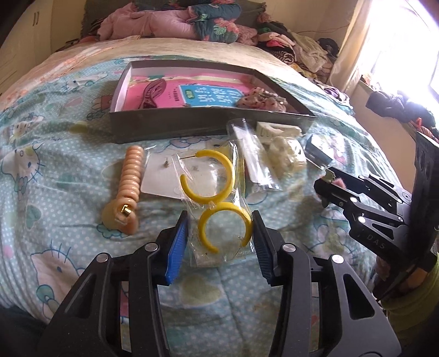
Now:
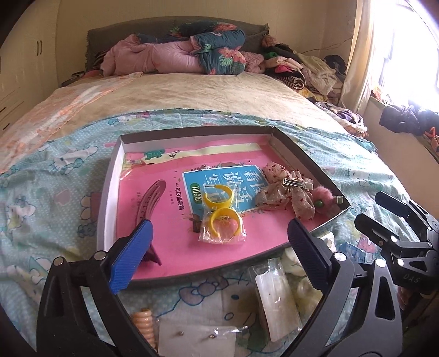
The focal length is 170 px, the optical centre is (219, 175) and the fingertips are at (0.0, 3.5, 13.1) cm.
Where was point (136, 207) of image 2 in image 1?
[140, 99]
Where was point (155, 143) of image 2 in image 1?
[158, 69]
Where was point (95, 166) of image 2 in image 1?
[105, 83]
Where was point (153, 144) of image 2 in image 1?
[155, 70]
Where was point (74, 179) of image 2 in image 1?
[85, 91]
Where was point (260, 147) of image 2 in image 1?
[242, 82]
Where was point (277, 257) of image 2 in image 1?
[251, 122]
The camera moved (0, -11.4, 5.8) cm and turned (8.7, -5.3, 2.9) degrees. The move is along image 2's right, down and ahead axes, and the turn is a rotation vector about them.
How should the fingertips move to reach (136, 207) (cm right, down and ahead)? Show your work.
In image 1: (140, 99)
Lens distortion: too large to triangulate
Estimated depth ≈ 18.8 cm
Right of the camera ≈ -10.2 cm
Down from the camera ≈ 4.0 cm
Offset = (right, down, depth) - fingertips = (-10.2, 4.0, 18.8) - (0.0, 3.5, 13.1) = (-10.2, 0.5, 5.7) cm
Would closing now pinch that exact spot? no
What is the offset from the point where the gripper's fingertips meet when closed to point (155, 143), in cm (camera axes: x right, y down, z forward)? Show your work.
In image 1: (158, 69)
Lens distortion: too large to triangulate
Estimated depth ≈ 27.2 cm
Right of the camera ≈ -10.8 cm
Down from the camera ≈ -5.3 cm
Offset = (right, down, depth) - fingertips = (-10.8, -5.3, 27.2) - (0.0, 3.5, 13.1) = (-10.8, -8.8, 14.1) cm
Would closing now pinch that exact spot? no
